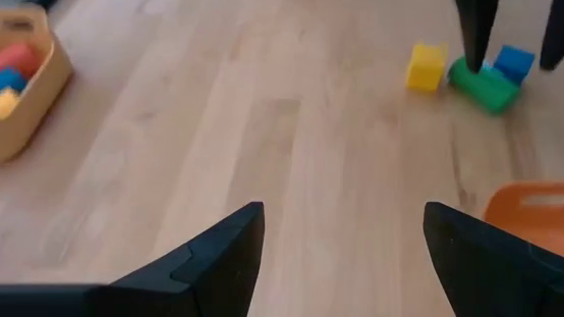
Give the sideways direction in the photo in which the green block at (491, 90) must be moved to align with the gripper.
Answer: Left
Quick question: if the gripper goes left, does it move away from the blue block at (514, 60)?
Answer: Yes
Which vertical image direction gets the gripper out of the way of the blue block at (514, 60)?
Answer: Down
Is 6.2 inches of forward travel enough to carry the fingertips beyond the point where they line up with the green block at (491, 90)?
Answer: No
